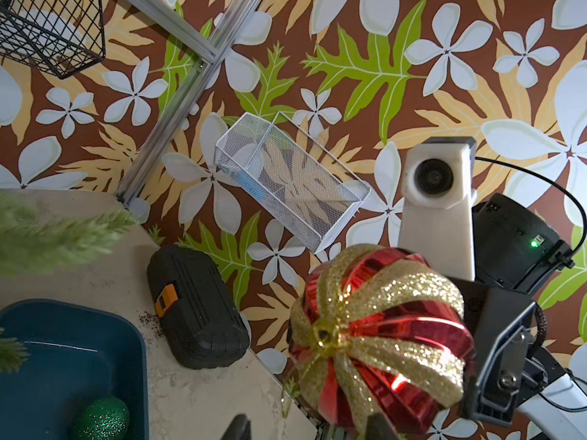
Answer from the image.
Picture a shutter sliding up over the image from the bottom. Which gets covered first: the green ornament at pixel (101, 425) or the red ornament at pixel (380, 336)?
The green ornament.
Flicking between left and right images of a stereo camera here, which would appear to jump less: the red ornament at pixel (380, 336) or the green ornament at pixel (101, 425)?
The green ornament.
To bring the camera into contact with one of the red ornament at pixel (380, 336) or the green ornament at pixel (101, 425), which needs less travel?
The red ornament.
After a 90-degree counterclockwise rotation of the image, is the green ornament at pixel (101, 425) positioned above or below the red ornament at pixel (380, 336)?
Below.
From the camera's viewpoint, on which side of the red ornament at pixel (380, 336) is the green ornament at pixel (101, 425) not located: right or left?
Right.
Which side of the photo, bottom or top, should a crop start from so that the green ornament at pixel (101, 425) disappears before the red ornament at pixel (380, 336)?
Bottom.
